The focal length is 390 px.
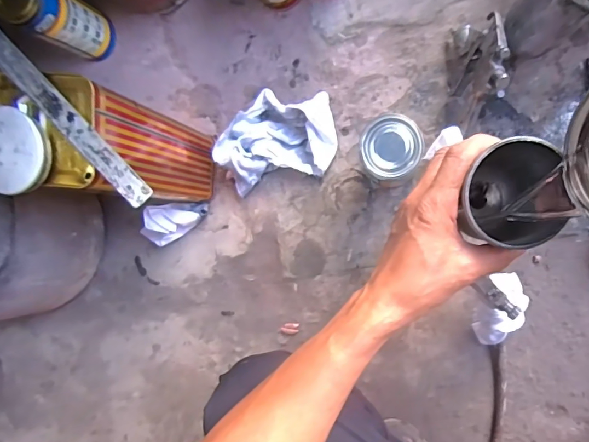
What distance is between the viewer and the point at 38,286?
23.85 inches

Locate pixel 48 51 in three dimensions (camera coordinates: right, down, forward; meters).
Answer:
(-0.360, -0.246, 0.694)

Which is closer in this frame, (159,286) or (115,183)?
(115,183)

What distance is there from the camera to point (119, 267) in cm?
68.9

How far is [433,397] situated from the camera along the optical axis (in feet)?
1.889

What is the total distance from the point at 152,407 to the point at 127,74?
54.9 centimetres

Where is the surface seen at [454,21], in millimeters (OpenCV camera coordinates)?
(228, -278, 564)

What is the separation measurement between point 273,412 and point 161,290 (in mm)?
429

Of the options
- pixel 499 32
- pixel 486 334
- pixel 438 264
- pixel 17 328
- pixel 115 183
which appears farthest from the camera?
pixel 17 328

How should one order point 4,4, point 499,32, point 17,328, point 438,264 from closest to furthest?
point 438,264
point 499,32
point 4,4
point 17,328

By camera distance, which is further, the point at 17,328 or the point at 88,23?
the point at 17,328

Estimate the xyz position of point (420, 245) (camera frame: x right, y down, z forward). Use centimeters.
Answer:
(9.6, 1.9, 28.7)

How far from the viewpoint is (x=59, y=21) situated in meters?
0.621

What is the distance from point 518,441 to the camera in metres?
0.549

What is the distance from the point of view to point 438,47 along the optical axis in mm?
567

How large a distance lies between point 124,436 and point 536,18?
0.881 meters

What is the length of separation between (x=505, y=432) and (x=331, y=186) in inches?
18.81

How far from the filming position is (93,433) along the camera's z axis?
2.385 feet

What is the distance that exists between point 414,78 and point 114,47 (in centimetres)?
47.7

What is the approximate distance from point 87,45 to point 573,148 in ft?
2.246

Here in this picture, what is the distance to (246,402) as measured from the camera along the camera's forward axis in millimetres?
311

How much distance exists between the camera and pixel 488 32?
48.2cm

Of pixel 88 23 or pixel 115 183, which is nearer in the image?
pixel 115 183
